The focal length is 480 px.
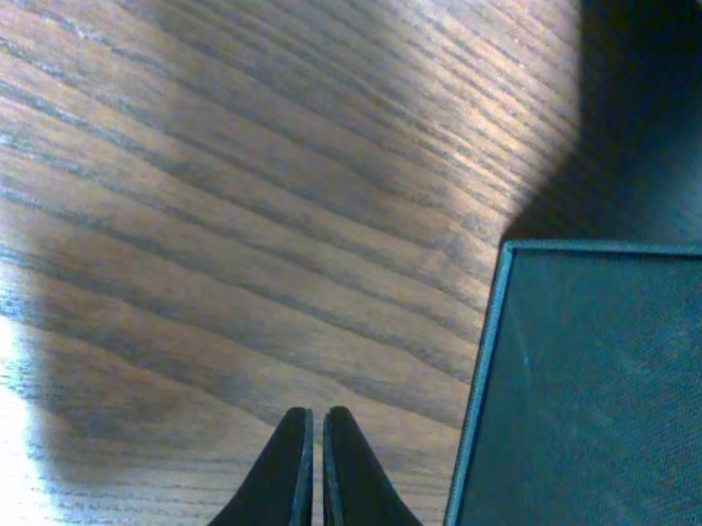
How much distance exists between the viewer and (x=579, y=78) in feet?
0.591

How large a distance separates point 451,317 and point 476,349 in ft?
0.054

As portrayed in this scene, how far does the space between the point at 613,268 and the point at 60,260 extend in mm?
139

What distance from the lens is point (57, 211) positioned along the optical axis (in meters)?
0.099

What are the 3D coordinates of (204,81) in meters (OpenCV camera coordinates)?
(-0.036, -0.044, 0.113)

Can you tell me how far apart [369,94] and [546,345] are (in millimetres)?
91

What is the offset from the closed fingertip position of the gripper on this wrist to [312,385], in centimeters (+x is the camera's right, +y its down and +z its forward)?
(-0.3, 0.0, 3.9)

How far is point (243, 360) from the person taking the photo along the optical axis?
0.123m

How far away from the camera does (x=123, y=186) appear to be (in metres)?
0.105

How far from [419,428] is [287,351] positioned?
0.180 ft

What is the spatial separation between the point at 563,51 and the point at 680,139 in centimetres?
8.1

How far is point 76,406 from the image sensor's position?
4.08 inches

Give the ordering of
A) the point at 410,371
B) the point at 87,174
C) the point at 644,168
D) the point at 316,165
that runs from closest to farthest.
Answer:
the point at 87,174 < the point at 316,165 < the point at 410,371 < the point at 644,168

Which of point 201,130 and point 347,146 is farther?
point 347,146

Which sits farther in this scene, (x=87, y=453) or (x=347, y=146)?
(x=347, y=146)

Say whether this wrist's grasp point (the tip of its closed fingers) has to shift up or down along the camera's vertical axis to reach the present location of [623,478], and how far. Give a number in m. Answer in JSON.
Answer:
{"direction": "down", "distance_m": 0.019}

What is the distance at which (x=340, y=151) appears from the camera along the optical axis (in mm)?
133

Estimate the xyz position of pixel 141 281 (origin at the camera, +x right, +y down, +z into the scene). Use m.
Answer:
(-0.050, 0.004, 0.109)

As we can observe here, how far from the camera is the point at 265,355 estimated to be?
0.126m

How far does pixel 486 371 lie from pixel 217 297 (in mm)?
95

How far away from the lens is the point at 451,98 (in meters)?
0.151

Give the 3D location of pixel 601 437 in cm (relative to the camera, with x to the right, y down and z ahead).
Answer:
(6.5, 4.5, 12.7)

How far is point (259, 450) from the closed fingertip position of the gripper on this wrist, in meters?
0.040

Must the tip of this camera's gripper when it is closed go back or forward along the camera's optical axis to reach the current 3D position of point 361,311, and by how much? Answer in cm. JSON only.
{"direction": "forward", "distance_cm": 4.5}

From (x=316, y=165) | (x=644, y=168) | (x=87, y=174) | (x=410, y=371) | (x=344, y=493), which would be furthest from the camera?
(x=644, y=168)

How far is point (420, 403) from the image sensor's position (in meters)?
0.153

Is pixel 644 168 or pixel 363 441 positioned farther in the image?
pixel 644 168
